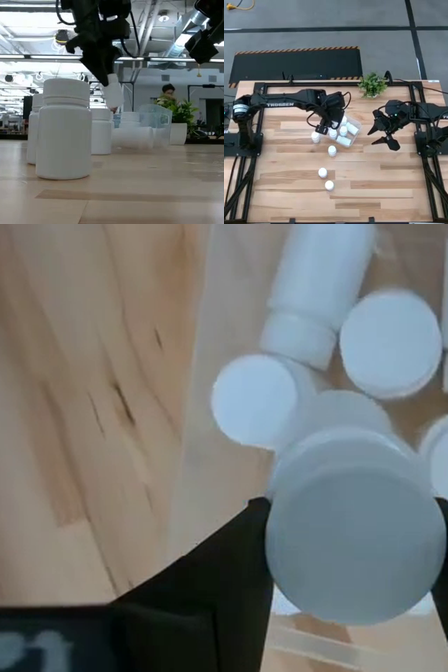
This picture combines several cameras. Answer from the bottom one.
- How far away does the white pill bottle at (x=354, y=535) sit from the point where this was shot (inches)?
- I'd estimate 3.3 inches.
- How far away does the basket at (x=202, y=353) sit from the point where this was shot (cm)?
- The basket at (x=202, y=353) sits about 26.4 centimeters away.
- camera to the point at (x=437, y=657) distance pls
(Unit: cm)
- Around 22.3 centimeters.
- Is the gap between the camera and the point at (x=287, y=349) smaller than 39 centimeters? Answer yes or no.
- yes
